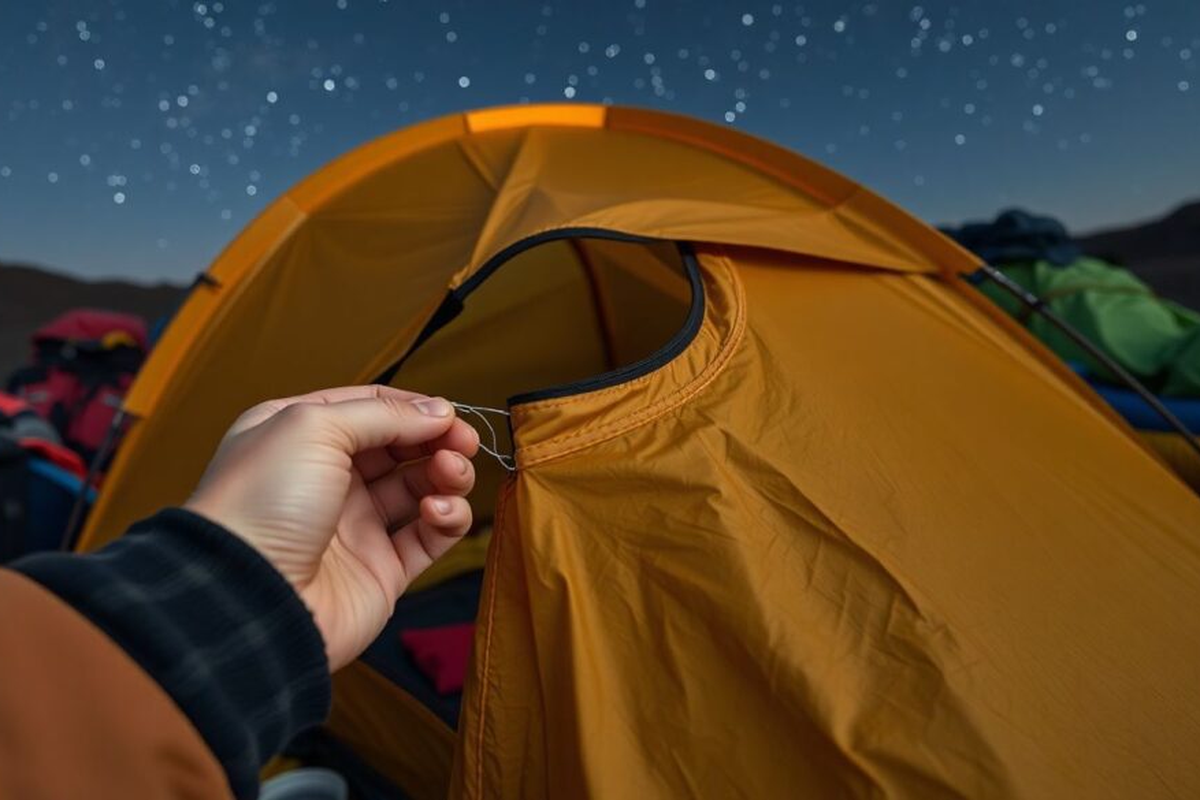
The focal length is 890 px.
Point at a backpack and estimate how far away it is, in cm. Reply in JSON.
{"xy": [82, 374], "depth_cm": 239.3}
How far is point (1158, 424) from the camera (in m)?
1.302
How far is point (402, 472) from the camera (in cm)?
68.1
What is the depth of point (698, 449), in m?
0.709
